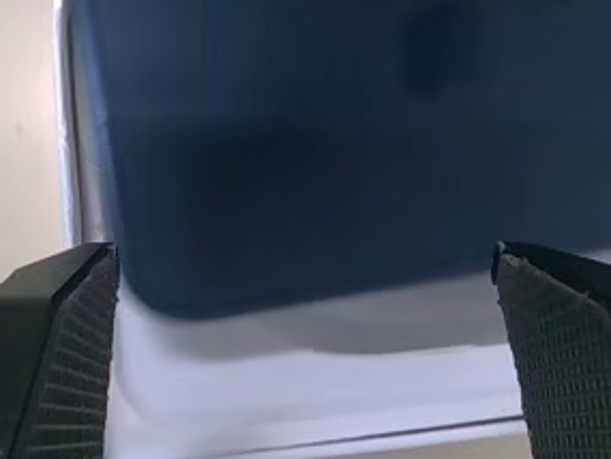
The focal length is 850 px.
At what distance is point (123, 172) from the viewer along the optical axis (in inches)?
5.22

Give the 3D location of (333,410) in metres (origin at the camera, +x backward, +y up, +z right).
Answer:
(-0.152, -0.032, 0.005)

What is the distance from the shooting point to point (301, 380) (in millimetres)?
153

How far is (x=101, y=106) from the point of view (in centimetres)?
12.9

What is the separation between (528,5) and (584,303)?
6.5 centimetres

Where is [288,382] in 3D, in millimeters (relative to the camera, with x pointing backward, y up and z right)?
(-153, -27, -3)

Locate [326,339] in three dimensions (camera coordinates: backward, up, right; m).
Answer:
(-0.154, -0.020, 0.004)

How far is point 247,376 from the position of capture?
0.152 meters

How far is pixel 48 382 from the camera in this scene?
0.069 metres

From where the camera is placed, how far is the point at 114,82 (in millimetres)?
127

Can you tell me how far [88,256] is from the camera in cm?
9.3

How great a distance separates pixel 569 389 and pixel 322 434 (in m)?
0.073

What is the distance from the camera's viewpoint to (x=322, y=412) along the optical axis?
152mm

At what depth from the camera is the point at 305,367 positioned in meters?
0.153
